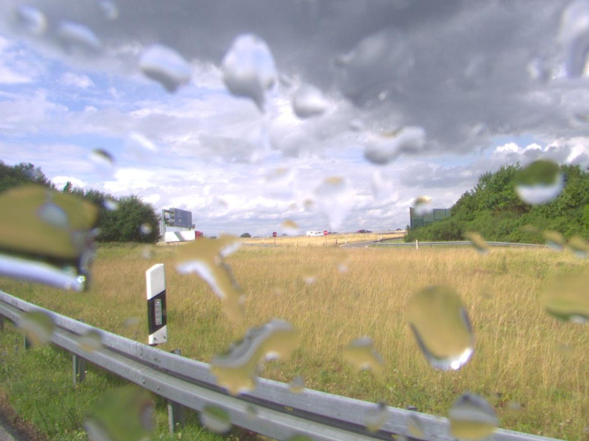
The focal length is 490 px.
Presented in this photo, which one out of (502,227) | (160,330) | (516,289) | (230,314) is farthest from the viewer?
(502,227)

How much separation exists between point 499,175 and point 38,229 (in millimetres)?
62092

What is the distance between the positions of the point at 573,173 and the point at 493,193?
35.3ft

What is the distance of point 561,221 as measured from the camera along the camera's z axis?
51.5m

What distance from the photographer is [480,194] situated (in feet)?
252

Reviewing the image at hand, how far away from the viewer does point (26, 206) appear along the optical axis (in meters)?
59.4

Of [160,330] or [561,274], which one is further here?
[561,274]

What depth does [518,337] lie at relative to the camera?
27.3 feet

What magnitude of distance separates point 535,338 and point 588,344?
2.80ft

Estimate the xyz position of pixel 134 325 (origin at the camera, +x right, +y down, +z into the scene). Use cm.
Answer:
(-290, 186, 923)

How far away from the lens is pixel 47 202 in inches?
2738

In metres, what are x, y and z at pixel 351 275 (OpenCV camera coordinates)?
(2.23, 2.05, 18.85)

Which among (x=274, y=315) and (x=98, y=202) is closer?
(x=274, y=315)

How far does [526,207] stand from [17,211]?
60.7 m

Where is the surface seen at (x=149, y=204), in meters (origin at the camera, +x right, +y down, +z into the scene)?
(-20.77, -2.18, 73.79)

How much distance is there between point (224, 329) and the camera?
8.36 meters

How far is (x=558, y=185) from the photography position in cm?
5867

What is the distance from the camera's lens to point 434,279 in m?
17.8

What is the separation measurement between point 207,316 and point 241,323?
91 cm

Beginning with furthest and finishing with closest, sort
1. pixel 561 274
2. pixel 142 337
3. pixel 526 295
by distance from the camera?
1. pixel 561 274
2. pixel 526 295
3. pixel 142 337

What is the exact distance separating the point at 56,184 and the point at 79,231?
19875 millimetres

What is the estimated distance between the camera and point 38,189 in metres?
61.1

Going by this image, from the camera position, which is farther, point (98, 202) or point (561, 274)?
point (98, 202)
